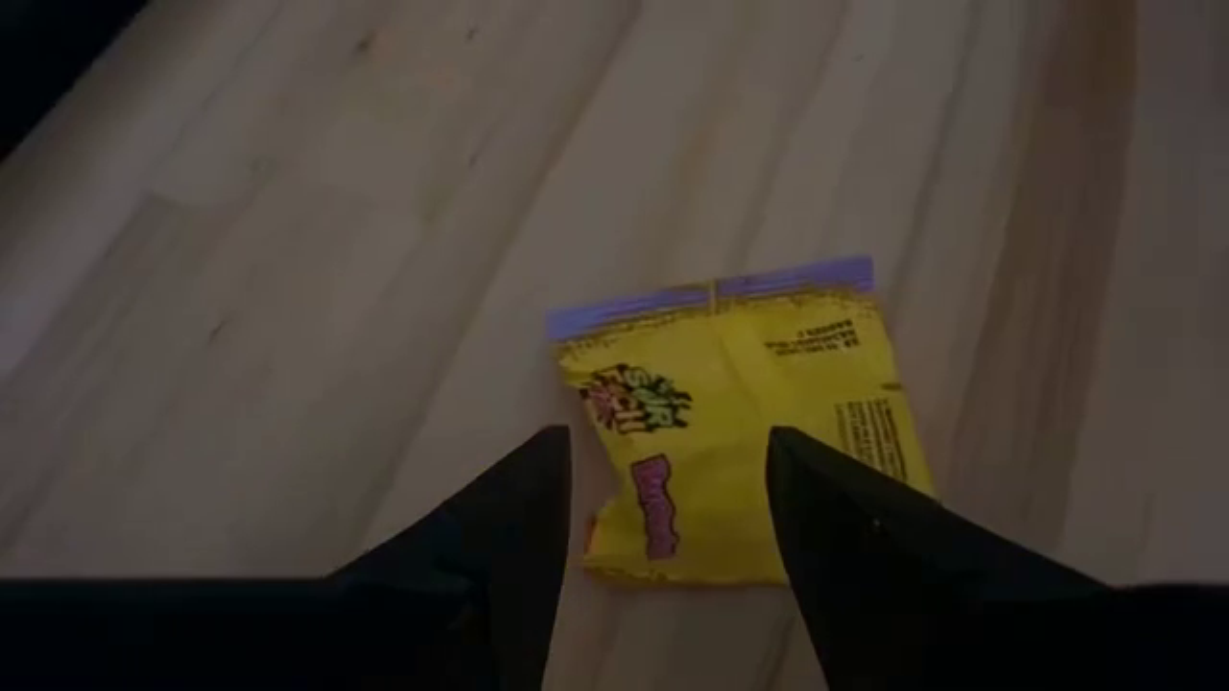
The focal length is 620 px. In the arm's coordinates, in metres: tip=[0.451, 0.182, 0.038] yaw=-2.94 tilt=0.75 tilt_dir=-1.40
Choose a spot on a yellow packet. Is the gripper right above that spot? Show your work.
Yellow packet: pixel (740, 442)
Where the gripper would land: (665, 482)
Gap right in the picture: about 0.016 m
Gap up in the picture: about 0.008 m
Picture right, in the arm's axes = (cos(yaw), sin(yaw)) = (cos(-2.94), sin(-2.94)) = (-0.980, -0.200)
Picture up, in the arm's axes = (-sin(yaw), cos(yaw)) = (0.200, -0.980)
Move = gap right * picture right + gap up * picture up = 0.016 * (-0.980, -0.200) + 0.008 * (0.200, -0.980) = (-0.014, -0.011) m
Goal = tip + move = (0.451, 0.182) + (-0.014, -0.011) = (0.437, 0.171) m
Distance to move = sqrt((-0.014)^2 + (-0.011)^2) = 0.018 m
Lined up (within 0.02 m)? 0.018 < 0.02, so yes
